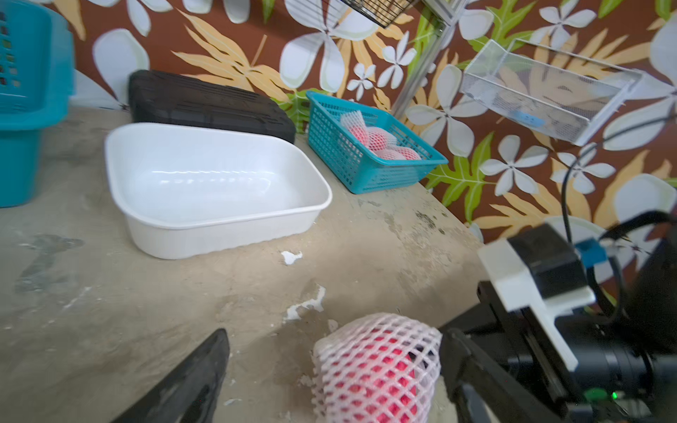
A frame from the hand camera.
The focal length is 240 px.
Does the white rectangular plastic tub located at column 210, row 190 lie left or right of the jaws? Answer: I'd say left.
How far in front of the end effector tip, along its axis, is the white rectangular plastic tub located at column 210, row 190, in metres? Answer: 0.250 metres.
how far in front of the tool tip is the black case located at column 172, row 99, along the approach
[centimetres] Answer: The black case located at column 172, row 99 is 30.5 centimetres ahead.
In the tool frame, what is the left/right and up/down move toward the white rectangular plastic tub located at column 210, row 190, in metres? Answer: You'd move 0.179 metres to the left and 0.042 metres down.
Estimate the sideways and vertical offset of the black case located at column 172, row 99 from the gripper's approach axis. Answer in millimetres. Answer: The alignment correction needed for the black case located at column 172, row 99 in the end effector's frame is 234 millimetres to the left and 66 millimetres up.
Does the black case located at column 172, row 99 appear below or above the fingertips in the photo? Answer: In the photo, the black case located at column 172, row 99 is above the fingertips.
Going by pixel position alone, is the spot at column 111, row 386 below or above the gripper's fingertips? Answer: In the photo, the spot at column 111, row 386 is below the gripper's fingertips.
